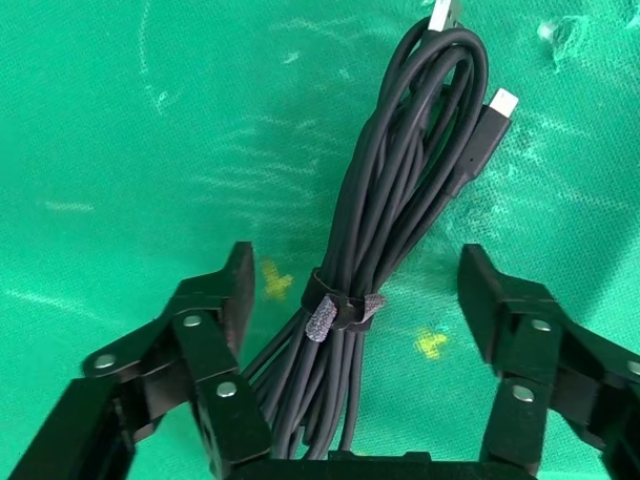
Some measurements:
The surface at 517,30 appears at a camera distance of 0.141 metres.
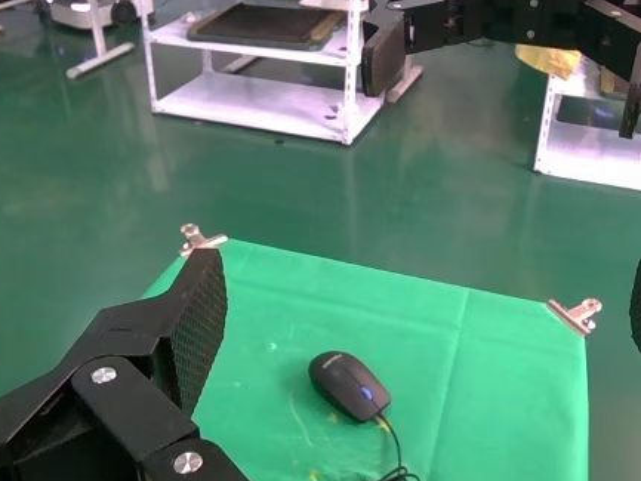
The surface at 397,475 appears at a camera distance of 0.644 metres.
